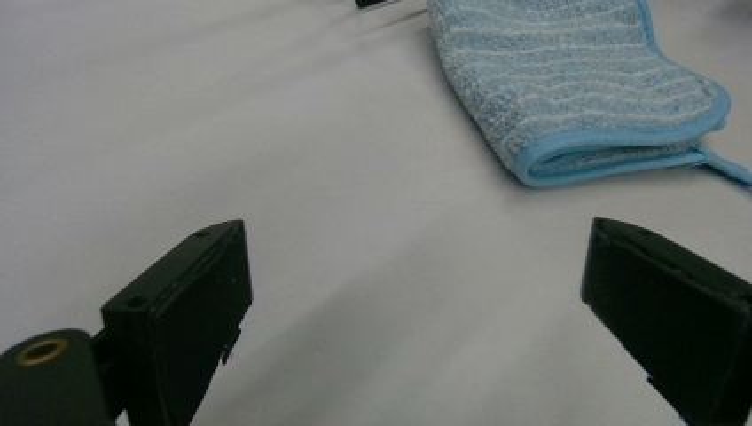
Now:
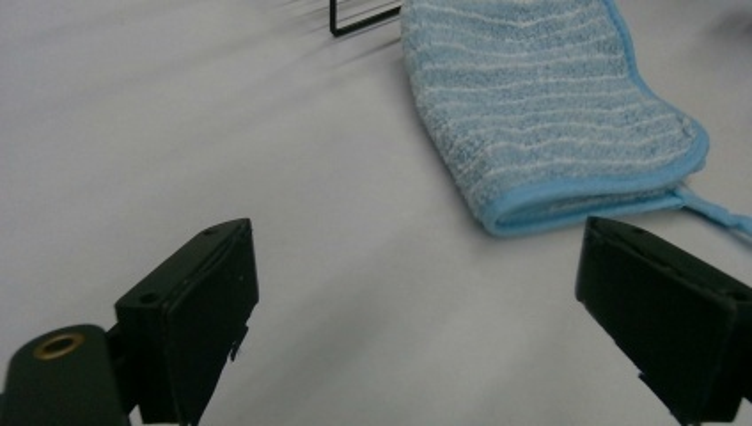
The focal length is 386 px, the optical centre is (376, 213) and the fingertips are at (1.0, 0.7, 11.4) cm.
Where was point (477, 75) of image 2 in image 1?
[503, 39]
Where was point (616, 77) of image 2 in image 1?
[634, 45]
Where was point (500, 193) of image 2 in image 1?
[534, 139]
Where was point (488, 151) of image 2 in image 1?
[520, 103]
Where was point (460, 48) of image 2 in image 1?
[485, 14]
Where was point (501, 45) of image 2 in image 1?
[523, 14]
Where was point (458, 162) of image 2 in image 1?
[489, 116]
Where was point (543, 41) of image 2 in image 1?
[563, 12]
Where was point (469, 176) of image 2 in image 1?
[500, 128]
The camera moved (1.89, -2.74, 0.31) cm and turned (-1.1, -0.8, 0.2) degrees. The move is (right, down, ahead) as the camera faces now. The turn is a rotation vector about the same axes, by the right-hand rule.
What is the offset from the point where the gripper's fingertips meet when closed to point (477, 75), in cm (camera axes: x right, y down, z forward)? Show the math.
Match in image 1: (503, 39)
Lens distortion: small
With the camera's turn undone = (503, 39) rotated by (1.1, 0.8, -0.2) degrees = (510, 29)
Shift in y = 29 − 75 = -46 px
Pixels from centre = 29 − 213 = -184 px
Depth = (focal length × move down − pixels from centre × move ahead) ÷ shift = (386 × (-2.74) − (-184) × 0.31) ÷ (-46) = (-1057.64 − (-57.04)) ÷ (-46) = -1000.6 ÷ (-46) = 21.8 cm
Right of the camera = (x − centre x) × depth ÷ focal length = (477 − 376) × 21.8 ÷ 386 = 5.7 cm
Down from the camera = (y − centre y) × depth ÷ focal length = (75 − 213) × 21.8 ÷ 386 = -7.8 cm
From the fingertips = (right, down, depth) − fingertips = (5.7, -7.8, 21.8) − (1.0, 0.7, 11.4) = (4.7, -8.5, 10.4) cm
Is that point where the fingertips would close? no
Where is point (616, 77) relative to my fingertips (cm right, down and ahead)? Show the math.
Match in image 1: (634, 45)
Lens distortion: small
With the camera's turn undone = (634, 45) rotated by (1.1, 0.8, -0.2) degrees = (644, 34)
Shift in y = 34 − 77 = -43 px
Pixels from centre = 34 − 213 = -179 px
Depth = (focal length × move down − pixels from centre × move ahead) ÷ shift = (386 × (-2.74) − (-179) × 0.31) ÷ (-43) = (-1057.64 − (-55.49)) ÷ (-43) = -1002.15 ÷ (-43) = 23.3 cm
Right of the camera = (x − centre x) × depth ÷ focal length = (616 − 376) × 23.3 ÷ 386 = 14.5 cm
Down from the camera = (y − centre y) × depth ÷ focal length = (77 − 213) × 23.3 ÷ 386 = -8.2 cm
From the fingertips = (right, down, depth) − fingertips = (14.5, -8.2, 23.3) − (1.0, 0.7, 11.4) = (13.5, -8.9, 11.9) cm
Is that point where the fingertips would close? no
